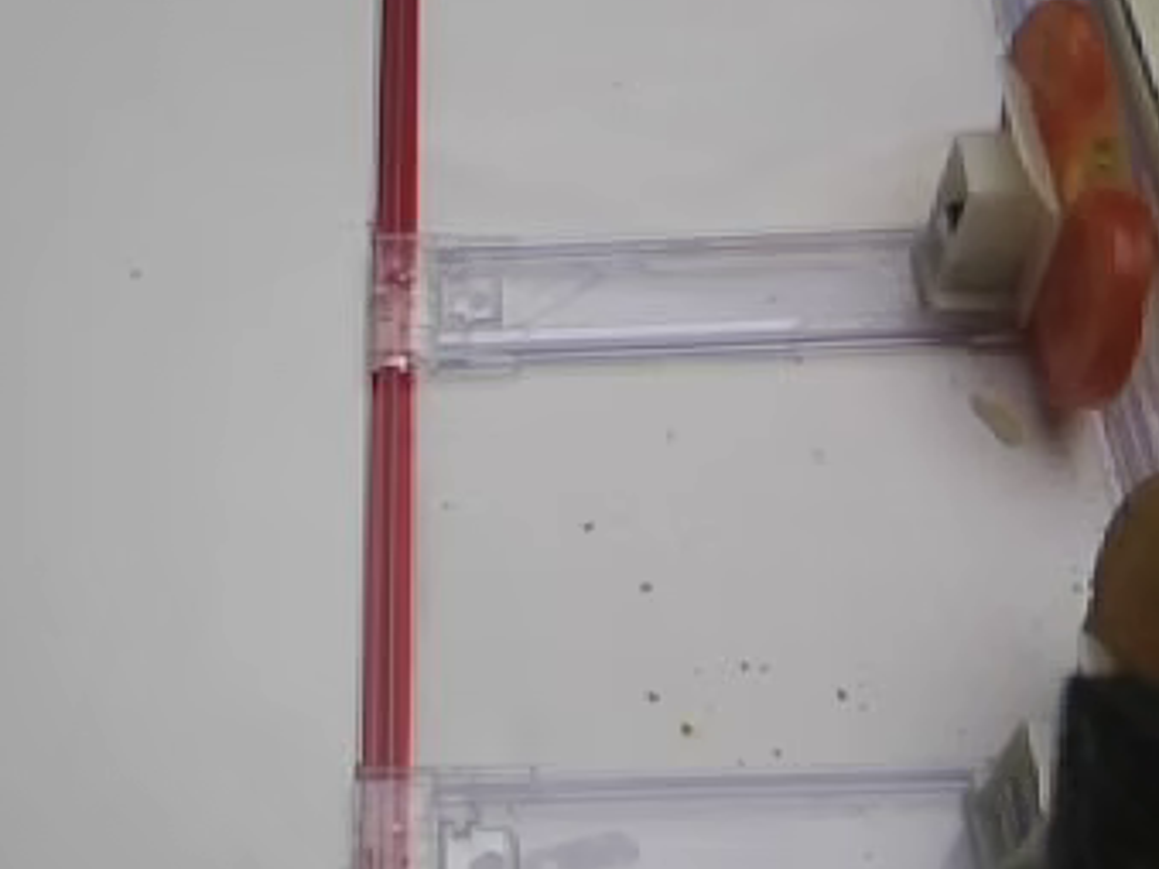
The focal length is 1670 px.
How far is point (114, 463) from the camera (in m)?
0.391
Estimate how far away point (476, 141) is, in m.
0.439
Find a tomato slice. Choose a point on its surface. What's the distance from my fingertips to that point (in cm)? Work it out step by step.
Where the fingertips would meet: at (465, 800), depth: about 12.1 cm
Tomato slice: at (1088, 306), depth: about 34.4 cm
Ahead = object depth - fingertip depth = 34.4 - 12.1 = 22.3 cm
Right of the fingertips: about 12.9 cm
Down from the fingertips: about -5.0 cm
Straight-line distance = sqrt(ahead^2 + right^2 + down^2) = sqrt(22.3^2 + 12.9^2 + (-5.0)^2) = 26.2 cm
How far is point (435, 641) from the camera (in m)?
0.361
